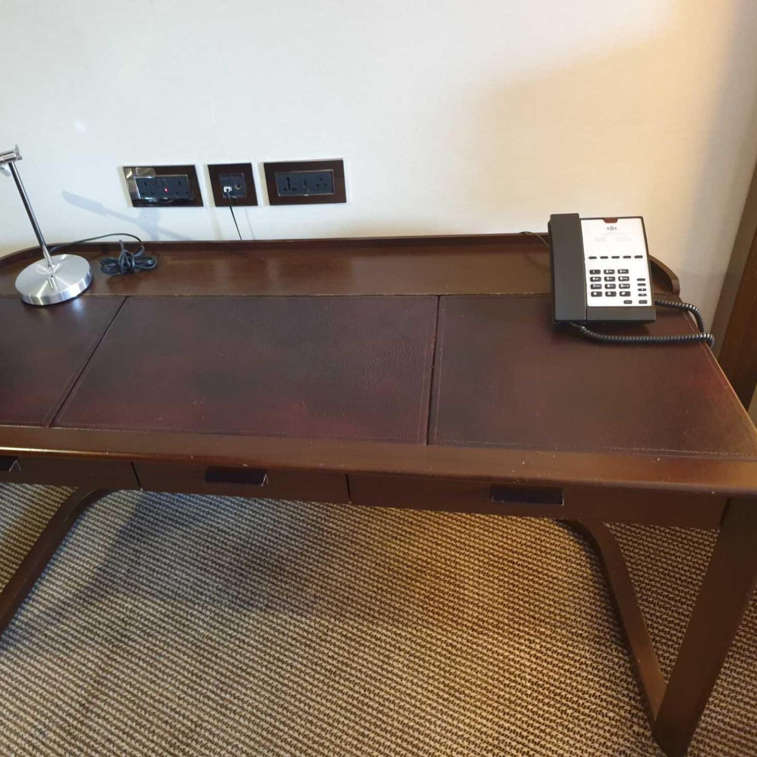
Estimate the distance from the camera to the desk lamp. [centimeters]
approx. 181 cm
Okay, and how long is the power socket plate at <305, 182>? [centimeters]
approx. 14 cm
is the telephone over 35 cm wide
no
